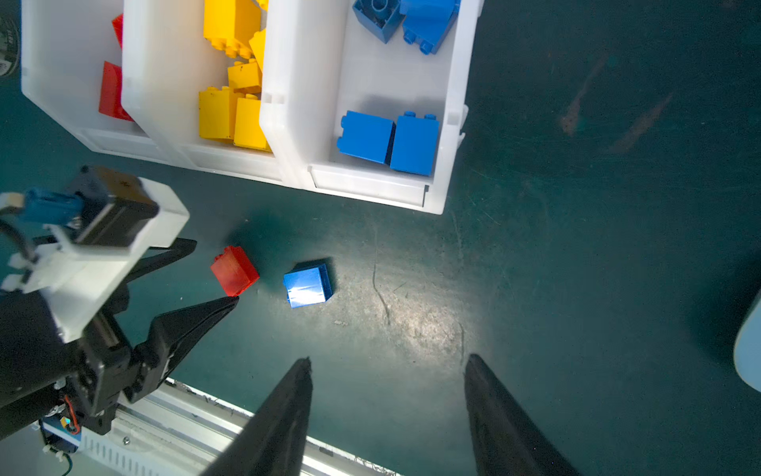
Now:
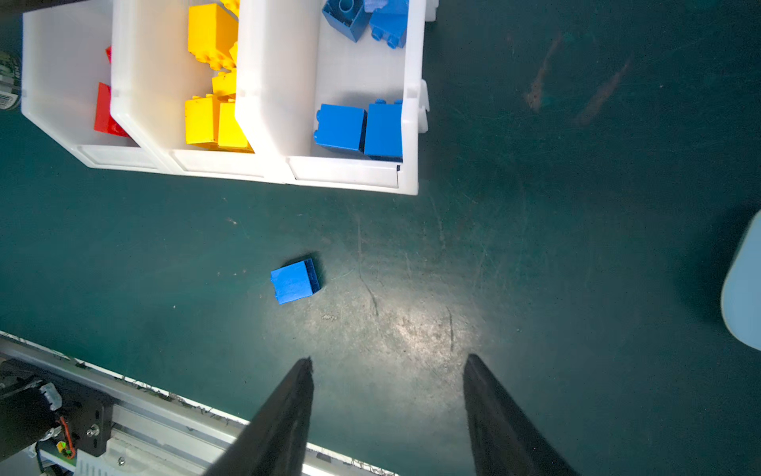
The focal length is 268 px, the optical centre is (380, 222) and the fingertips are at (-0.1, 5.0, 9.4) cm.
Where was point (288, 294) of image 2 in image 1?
[300, 298]
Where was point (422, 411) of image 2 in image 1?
[428, 419]
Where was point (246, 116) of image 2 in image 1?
[271, 123]
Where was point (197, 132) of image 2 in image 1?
[212, 127]
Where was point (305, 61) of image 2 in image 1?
[331, 60]
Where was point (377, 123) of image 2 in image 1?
[407, 138]
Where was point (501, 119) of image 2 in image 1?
[533, 141]
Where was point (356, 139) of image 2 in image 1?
[382, 150]
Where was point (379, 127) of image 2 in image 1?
[408, 143]
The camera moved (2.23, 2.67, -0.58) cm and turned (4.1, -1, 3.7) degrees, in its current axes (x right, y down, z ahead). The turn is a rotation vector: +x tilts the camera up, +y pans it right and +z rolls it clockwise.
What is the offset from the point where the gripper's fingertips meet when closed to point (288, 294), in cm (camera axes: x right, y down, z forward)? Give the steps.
Same point in image 1: (300, 298)
Lens distortion: small
Corrected for the turn = (300, 298) rotated by (-4.1, 1, -3.7) degrees = (309, 324)
Parallax in y = 324 - 294 = 30 px
Pixels from centre = 324 - 222 = 102 px
Depth = (focal length * move down - pixels from centre * move ahead) / parallax = (268 * 2.67 - 102 * (-0.58)) / 30 = (715.56 - (-59.16)) / 30 = 774.72 / 30 = 25.8 cm
Right of the camera ≈ -8.9 cm
Down from the camera ≈ 6.5 cm
From the fingertips = (right, down, depth) - fingertips = (-8.9, 6.5, 25.8) - (-0.1, 5.0, 9.4) = (-8.8, 1.5, 16.4) cm
Between the fingers? no
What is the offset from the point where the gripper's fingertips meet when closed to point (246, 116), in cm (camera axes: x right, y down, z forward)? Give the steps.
Same point in image 1: (271, 123)
Lens distortion: small
Corrected for the turn = (271, 123) rotated by (-4.1, 1, -3.7) degrees = (273, 152)
Parallax in y = 152 - 116 = 36 px
Pixels from centre = 152 - 222 = -70 px
Depth = (focal length * move down - pixels from centre * move ahead) / parallax = (268 * 2.67 - (-70) * (-0.58)) / 36 = (715.56 - 40.6) / 36 = 674.96 / 36 = 18.7 cm
Right of the camera ≈ -9.3 cm
Down from the camera ≈ -7.0 cm
From the fingertips = (right, down, depth) - fingertips = (-9.3, -7.0, 18.7) - (-0.1, 5.0, 9.4) = (-9.2, -12.0, 9.3) cm
Between the fingers? no
